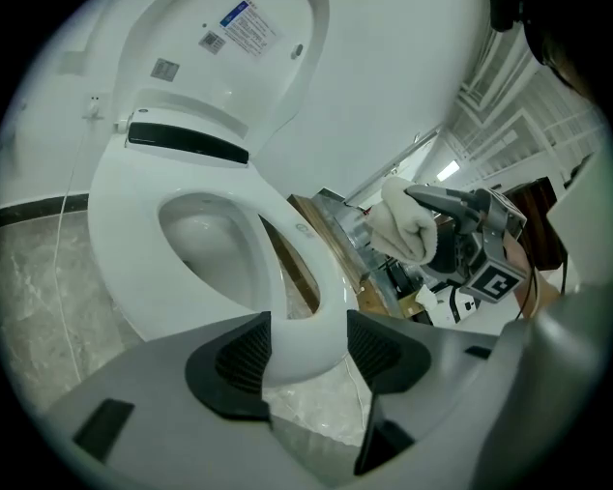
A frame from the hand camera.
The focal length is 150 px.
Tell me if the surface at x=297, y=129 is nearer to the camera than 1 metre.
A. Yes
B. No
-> A
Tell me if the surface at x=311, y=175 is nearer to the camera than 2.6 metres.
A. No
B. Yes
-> B
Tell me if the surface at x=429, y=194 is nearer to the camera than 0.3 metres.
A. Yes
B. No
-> A
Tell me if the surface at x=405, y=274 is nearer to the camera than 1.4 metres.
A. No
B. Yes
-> A
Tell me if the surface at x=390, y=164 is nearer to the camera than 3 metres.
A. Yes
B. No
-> A
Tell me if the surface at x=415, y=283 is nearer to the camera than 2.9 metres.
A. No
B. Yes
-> B
